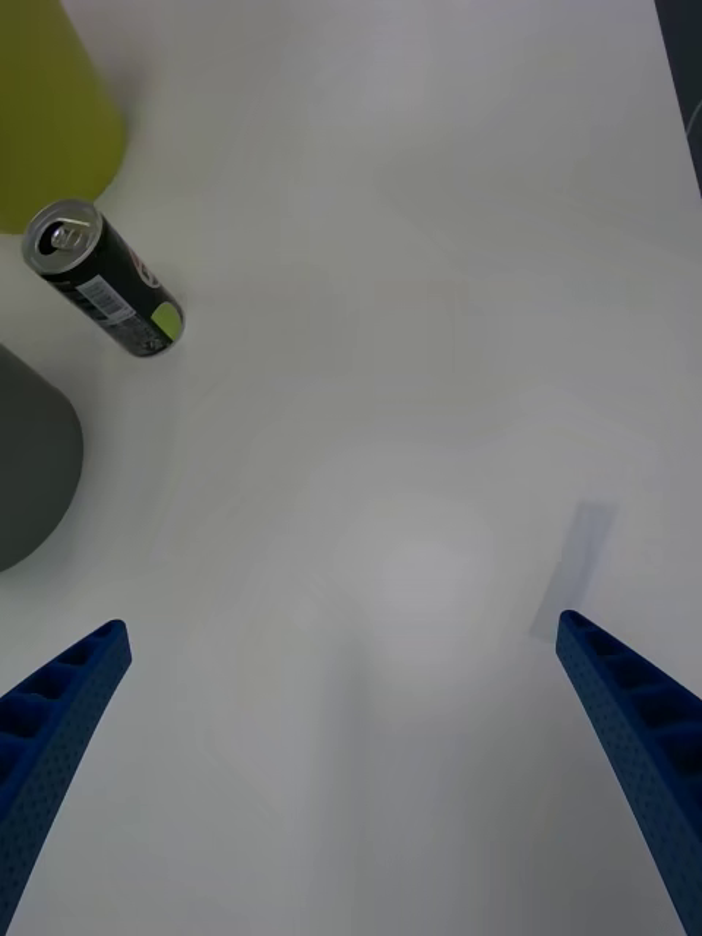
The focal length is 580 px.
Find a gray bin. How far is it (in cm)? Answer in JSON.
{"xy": [29, 468], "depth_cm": 35.8}
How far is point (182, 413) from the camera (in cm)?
39.8
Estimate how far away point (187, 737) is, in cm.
33.3
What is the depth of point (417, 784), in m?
0.300
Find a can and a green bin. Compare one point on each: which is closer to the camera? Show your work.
Can: at (106, 281), depth ≈ 34.1 cm
Green bin: at (51, 103), depth ≈ 41.1 cm
Comparison: 34.1 < 41.1
Answer: can
